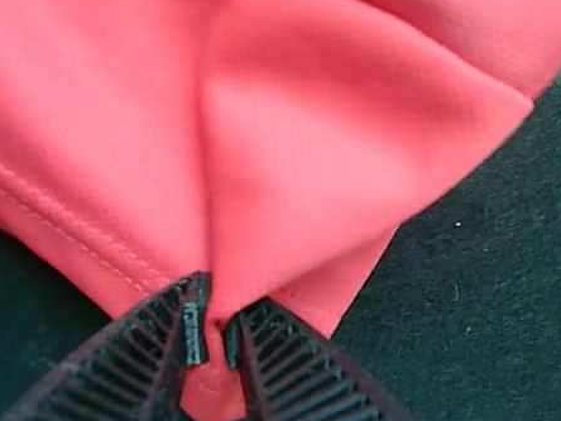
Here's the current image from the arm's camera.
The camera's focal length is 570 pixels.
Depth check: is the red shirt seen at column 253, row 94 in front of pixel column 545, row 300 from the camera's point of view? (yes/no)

Yes.

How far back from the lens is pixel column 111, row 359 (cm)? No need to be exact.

~10 cm.

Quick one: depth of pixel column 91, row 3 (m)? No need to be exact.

~0.14 m.

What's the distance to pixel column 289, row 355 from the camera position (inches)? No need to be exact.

~4 in.

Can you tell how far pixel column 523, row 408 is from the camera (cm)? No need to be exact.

~19 cm.

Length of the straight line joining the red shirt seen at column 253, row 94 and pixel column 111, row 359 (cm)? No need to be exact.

~7 cm.

